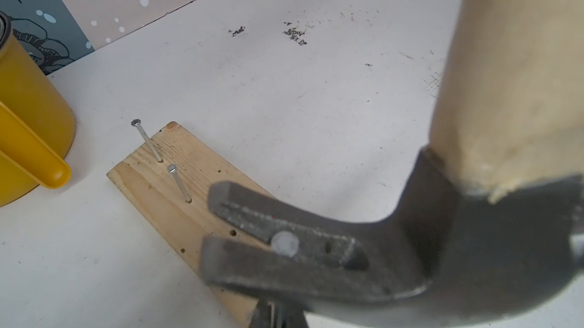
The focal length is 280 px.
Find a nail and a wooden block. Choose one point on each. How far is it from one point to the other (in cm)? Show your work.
Nail: at (172, 167), depth ≈ 24.2 cm
Wooden block: at (183, 222), depth ≈ 22.5 cm
Difference in the image plane ≈ 4.2 cm
Depth difference = 24.2 − 22.5 = 1.7 cm
Total distance = √(difference in the image plane² + depth difference²) = √(4.2² + 1.7²) = 4.5 cm
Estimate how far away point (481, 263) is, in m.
0.065
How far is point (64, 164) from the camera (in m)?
0.268
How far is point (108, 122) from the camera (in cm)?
35.8
